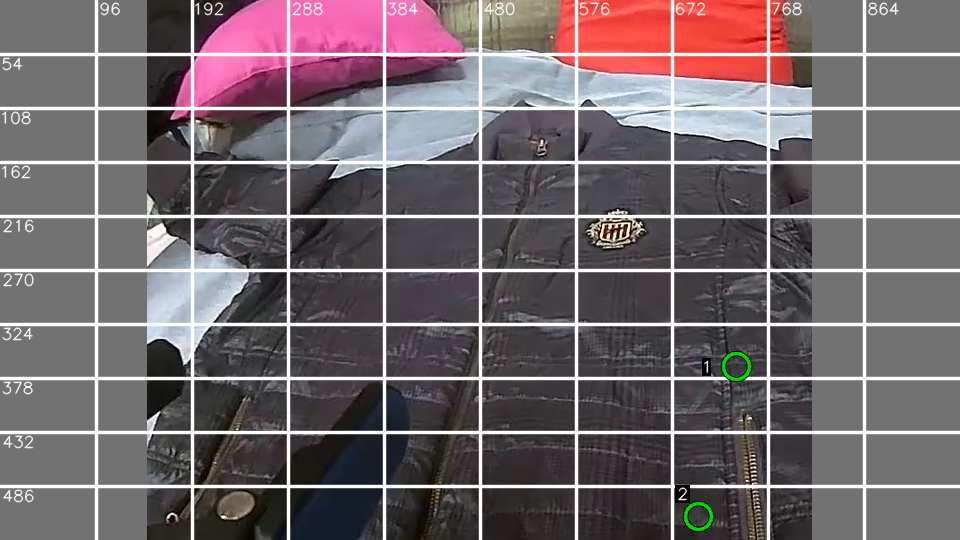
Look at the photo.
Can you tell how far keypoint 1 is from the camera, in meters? 0.300 m
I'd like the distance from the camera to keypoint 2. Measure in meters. 0.236 m
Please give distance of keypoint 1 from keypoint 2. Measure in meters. 0.103 m
